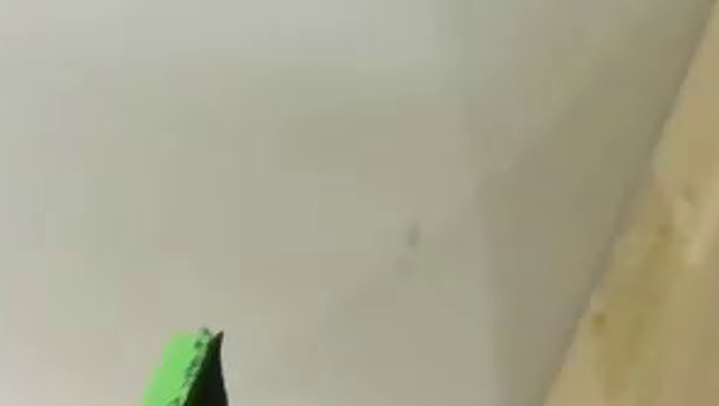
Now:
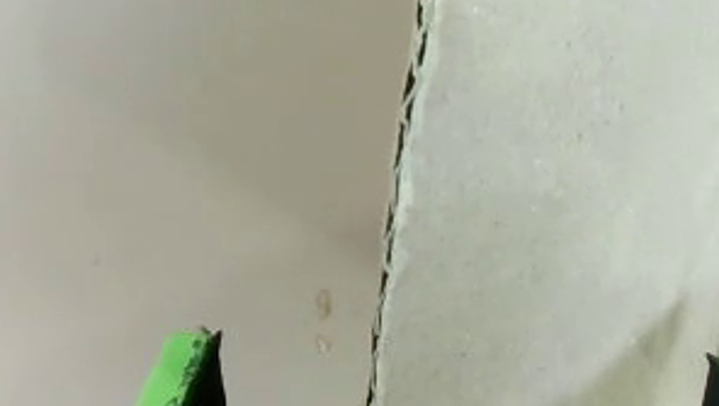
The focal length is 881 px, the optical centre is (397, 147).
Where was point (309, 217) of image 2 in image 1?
[427, 156]
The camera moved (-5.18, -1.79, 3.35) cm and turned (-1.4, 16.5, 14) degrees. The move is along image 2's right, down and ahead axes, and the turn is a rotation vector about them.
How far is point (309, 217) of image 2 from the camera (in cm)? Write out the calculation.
In image 1: (427, 156)
Lens distortion: small
With the camera's turn undone = (427, 156) rotated by (1.4, -16.5, -14) degrees = (170, 158)
Parallax in x = 170 - 309 = -139 px
Pixels from centre = 170 - 397 = -227 px
Depth = (focal length * move right - pixels from centre * move ahead) / parallax = (881 * (-5.18) - (-227) * 3.35) / (-139) = (-4563.58 - (-760.45)) / (-139) = -3803.13 / (-139) = 27.4 cm
